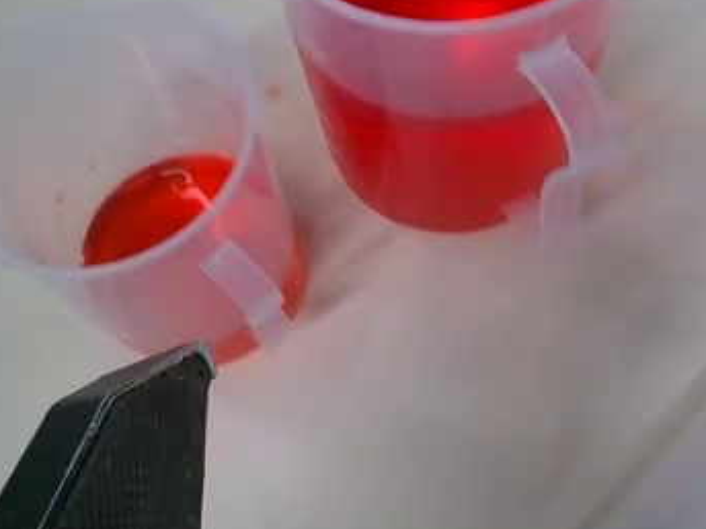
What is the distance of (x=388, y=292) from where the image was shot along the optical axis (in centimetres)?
25.3

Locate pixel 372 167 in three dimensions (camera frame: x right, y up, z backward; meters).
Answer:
(0.006, 0.029, -0.244)

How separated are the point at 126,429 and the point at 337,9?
0.13 m

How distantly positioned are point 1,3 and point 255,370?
17.1cm

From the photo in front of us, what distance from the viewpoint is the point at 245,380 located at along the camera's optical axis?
242 mm

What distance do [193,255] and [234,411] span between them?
60mm

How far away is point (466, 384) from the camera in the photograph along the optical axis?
240mm

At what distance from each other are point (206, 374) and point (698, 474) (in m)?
0.17

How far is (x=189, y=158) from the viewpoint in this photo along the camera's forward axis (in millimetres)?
247

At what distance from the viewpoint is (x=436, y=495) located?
22.7 centimetres

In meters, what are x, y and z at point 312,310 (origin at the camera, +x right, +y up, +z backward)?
(-0.012, -0.014, -0.250)

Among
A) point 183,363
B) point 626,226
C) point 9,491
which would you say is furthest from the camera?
point 626,226

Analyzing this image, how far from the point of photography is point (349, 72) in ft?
0.68

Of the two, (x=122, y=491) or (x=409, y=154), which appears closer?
(x=122, y=491)

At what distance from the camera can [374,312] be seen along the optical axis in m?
0.25

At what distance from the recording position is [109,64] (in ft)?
0.83

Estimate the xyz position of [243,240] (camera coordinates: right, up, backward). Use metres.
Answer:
(-0.028, 0.006, -0.211)

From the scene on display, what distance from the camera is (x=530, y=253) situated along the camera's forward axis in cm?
25.5

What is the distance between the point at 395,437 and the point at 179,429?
0.15 meters

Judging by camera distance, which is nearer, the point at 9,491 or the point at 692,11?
the point at 9,491

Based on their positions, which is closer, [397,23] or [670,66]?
[397,23]

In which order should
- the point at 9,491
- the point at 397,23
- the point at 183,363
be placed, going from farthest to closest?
the point at 397,23 > the point at 183,363 > the point at 9,491

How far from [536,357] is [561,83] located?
87mm
